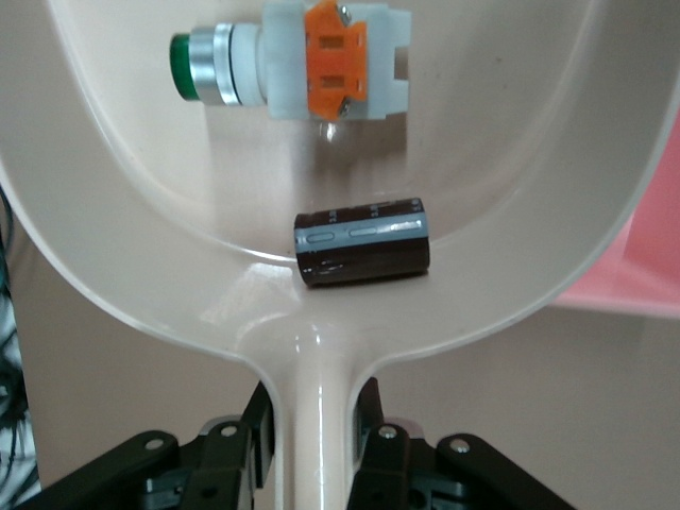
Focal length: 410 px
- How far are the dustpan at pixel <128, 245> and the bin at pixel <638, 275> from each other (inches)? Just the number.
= 14.5
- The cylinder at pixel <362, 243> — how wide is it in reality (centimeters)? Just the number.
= 3.1
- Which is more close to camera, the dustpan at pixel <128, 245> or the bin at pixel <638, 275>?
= dustpan
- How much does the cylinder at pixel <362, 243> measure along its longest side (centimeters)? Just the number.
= 5.4
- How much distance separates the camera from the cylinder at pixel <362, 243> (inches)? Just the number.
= 6.6
